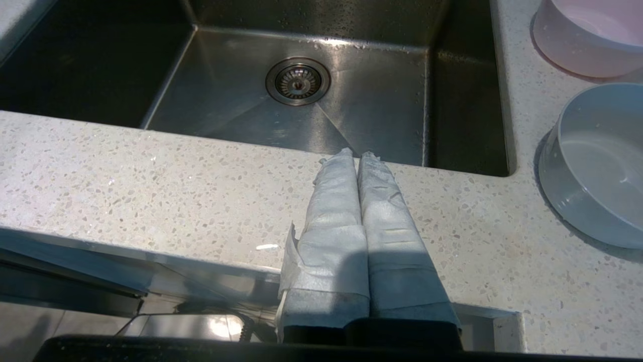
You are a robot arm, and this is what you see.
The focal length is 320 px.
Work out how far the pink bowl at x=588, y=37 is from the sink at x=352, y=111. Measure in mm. ~348 millimeters.
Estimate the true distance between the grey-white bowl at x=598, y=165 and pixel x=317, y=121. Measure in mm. ~397 millimeters.
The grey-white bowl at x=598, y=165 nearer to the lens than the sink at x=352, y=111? Yep.
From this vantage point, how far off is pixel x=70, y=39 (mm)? ~407 millimeters.
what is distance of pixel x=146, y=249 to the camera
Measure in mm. ~221 millimeters.
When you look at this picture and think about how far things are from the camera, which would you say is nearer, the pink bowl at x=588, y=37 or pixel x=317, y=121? The pink bowl at x=588, y=37.
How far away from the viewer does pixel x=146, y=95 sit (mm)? ~561 millimeters.
